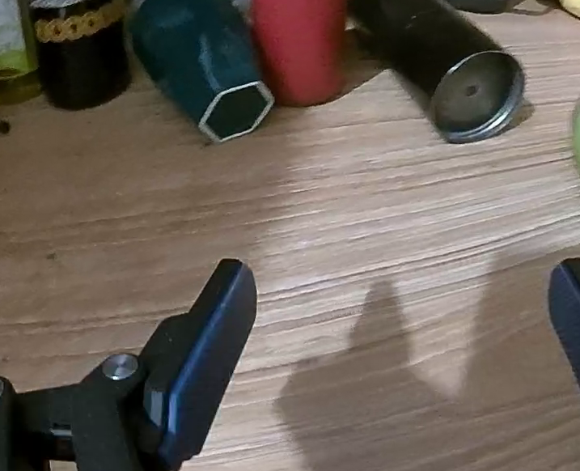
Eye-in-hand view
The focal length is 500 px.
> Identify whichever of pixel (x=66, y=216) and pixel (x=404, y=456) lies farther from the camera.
pixel (x=66, y=216)
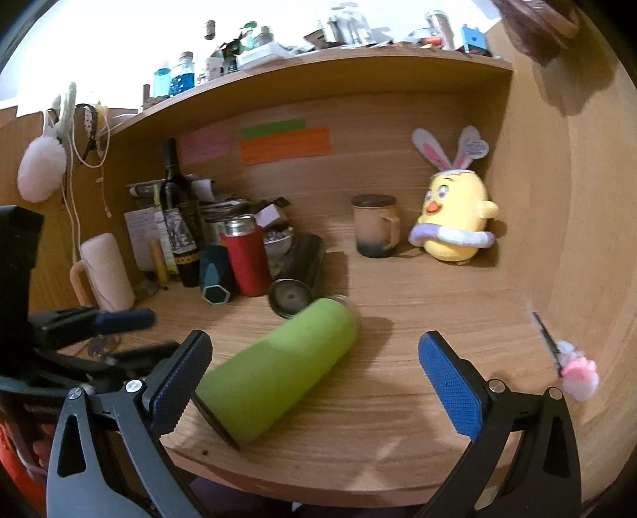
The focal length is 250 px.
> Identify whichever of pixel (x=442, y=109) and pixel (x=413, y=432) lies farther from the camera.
pixel (x=442, y=109)
